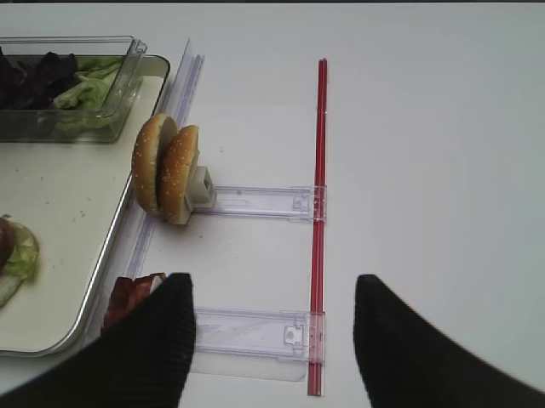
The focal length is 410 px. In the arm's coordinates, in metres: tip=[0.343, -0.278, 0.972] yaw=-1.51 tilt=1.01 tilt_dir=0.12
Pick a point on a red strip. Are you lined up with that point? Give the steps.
Red strip: at (317, 286)
Spot straight below the gripper: (298, 404)
Offset right in the image ~ 0.018 m
Offset up in the image ~ 0.085 m
Image right, in the arm's axes = (cos(yaw), sin(yaw)) = (cos(-1.51), sin(-1.51)) = (0.061, -0.998)
Image up, in the arm's axes = (-sin(yaw), cos(yaw)) = (0.998, 0.061)
Move = offset right * image right + offset up * image up = 0.018 * (0.061, -0.998) + 0.085 * (0.998, 0.061) = (0.086, -0.013) m
Target = tip + move = (0.343, -0.278) + (0.086, -0.013) = (0.429, -0.291) m
Distance to move = sqrt(0.086**2 + (-0.013)**2) = 0.087 m
Lined up (within 0.02 m)? 0.087 >= 0.02, so no
